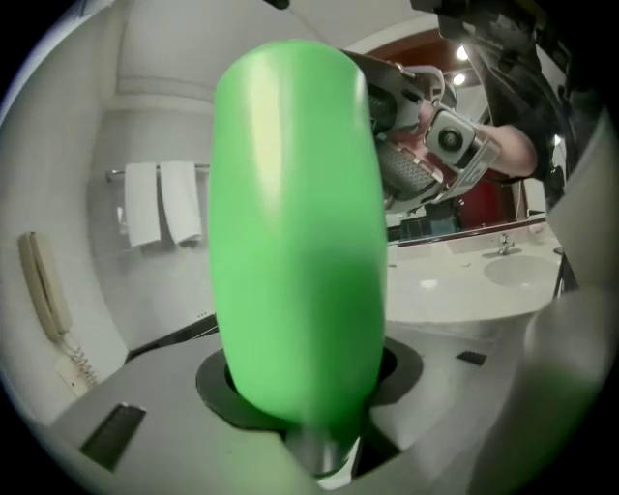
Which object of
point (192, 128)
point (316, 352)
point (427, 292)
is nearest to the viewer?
point (316, 352)

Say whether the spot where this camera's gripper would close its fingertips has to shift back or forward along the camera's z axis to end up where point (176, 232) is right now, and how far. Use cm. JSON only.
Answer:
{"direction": "forward", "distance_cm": 36.9}

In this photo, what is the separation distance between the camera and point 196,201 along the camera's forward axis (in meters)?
0.57

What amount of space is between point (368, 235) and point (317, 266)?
2.1 cm

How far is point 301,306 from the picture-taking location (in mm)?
37

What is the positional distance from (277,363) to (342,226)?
4.8cm

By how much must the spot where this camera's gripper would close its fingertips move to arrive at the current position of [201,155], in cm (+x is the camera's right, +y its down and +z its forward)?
(-61.9, -56.0, 54.7)

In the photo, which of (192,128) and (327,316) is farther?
(192,128)

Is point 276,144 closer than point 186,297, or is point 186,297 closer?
point 276,144

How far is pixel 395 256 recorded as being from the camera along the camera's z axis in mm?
858

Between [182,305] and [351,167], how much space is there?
0.81 meters

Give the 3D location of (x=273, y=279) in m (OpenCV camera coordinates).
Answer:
(-0.009, 0.010, 0.037)

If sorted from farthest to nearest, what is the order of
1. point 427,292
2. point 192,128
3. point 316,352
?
1. point 192,128
2. point 427,292
3. point 316,352

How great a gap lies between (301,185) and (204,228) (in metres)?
0.81

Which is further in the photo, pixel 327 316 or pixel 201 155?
pixel 201 155

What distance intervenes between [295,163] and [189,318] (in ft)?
2.69

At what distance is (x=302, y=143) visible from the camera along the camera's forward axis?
0.04 meters

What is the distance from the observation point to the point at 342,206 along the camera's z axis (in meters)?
0.04

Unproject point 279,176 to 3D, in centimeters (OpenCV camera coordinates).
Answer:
(-0.8, -1.8, 3.8)

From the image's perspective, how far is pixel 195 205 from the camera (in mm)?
562

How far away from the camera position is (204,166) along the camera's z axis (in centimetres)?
62.9

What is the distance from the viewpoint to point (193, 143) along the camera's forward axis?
61.9 centimetres

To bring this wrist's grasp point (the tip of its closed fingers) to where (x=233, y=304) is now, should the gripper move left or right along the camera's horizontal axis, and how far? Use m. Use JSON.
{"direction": "left", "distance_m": 0.032}

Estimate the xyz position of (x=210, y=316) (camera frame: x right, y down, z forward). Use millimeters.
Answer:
(-480, 368, 597)

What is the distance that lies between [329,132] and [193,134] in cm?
108.3

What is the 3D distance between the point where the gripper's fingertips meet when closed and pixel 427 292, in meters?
0.66

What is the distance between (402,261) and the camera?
33.74 inches
